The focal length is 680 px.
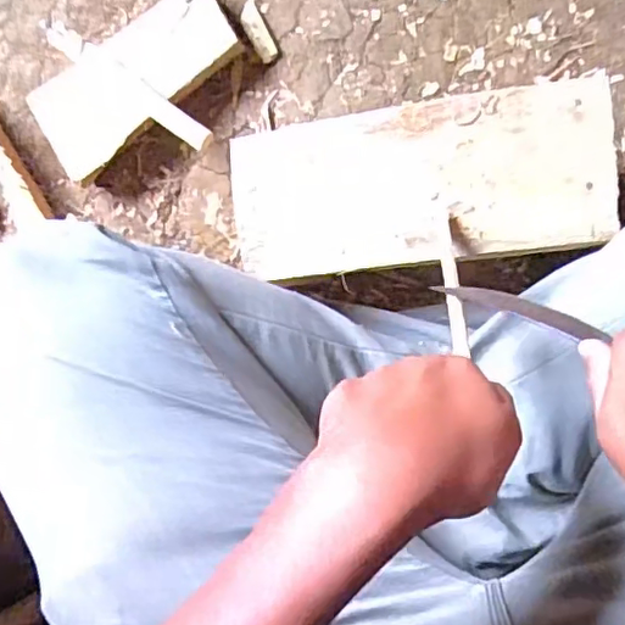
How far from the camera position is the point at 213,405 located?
1.395 ft

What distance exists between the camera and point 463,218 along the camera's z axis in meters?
0.49

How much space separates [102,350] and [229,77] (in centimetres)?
33.0

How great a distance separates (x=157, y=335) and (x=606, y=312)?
0.28 m

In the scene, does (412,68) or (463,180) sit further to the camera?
(412,68)

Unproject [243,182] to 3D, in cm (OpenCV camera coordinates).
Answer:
(-5.3, -10.0, 52.4)

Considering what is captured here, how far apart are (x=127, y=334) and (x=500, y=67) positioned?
16.36 inches

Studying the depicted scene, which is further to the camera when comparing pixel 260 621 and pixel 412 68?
pixel 412 68

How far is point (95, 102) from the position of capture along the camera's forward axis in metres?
0.61

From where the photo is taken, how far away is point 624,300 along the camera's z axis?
0.42 meters

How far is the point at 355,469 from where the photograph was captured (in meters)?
0.27

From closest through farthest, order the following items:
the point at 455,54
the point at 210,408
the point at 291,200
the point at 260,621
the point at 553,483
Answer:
the point at 260,621 < the point at 210,408 < the point at 553,483 < the point at 291,200 < the point at 455,54

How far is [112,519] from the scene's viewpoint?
1.281ft

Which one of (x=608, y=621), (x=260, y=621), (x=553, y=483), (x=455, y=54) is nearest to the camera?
(x=260, y=621)

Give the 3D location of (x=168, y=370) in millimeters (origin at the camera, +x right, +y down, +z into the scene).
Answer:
(-89, 36, 422)

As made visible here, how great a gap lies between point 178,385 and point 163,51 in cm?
34.0

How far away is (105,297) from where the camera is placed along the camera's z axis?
0.43m

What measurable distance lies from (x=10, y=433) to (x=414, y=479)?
0.27m

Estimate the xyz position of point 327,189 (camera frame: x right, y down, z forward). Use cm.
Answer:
(1.1, -9.3, 51.6)

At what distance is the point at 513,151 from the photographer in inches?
19.01

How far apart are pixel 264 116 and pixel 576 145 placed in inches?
11.45

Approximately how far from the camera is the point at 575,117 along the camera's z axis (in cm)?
47.8
